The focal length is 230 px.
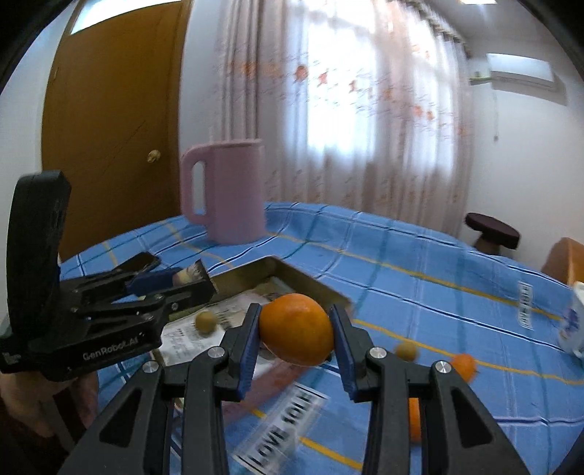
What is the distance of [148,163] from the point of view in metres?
0.846

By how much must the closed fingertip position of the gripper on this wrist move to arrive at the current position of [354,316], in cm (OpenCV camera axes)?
(7.4, 4.5, 13.9)

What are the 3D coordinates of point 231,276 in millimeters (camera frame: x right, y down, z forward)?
(-81, 32, 282)

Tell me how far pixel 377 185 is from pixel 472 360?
133.9 cm

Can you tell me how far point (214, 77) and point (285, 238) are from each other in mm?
841

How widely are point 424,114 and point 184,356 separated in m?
1.933

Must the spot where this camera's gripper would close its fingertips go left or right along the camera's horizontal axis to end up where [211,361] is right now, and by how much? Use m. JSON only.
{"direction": "left", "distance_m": 0.030}

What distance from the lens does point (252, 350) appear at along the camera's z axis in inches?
3.30

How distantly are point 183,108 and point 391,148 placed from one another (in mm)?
1212

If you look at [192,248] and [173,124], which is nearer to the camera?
[192,248]

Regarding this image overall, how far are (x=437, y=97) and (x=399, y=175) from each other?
3.032 feet

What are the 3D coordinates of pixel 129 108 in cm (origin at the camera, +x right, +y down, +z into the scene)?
(-76.8, -66.7, 66.5)

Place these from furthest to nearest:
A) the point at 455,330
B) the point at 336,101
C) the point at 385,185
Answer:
1. the point at 385,185
2. the point at 336,101
3. the point at 455,330

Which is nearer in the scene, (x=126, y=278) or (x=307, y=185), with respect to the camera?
(x=126, y=278)

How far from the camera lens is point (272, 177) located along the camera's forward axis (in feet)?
3.473

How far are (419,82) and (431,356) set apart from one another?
184.8 centimetres

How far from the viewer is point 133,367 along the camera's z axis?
166 millimetres

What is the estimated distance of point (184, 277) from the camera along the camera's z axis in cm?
16.7

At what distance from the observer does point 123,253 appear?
367 millimetres

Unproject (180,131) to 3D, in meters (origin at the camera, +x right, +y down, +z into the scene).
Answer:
(-0.554, -0.585, 0.874)

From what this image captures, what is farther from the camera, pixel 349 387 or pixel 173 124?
pixel 173 124

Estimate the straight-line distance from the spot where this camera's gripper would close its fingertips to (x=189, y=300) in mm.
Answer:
77

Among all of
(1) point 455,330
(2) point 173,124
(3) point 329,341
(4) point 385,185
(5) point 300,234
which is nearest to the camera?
(3) point 329,341

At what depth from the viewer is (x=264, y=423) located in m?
0.144

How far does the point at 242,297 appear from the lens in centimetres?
29.8

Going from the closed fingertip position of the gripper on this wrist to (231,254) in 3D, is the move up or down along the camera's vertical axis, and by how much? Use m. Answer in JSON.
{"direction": "up", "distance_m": 0.031}

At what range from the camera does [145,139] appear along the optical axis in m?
0.788
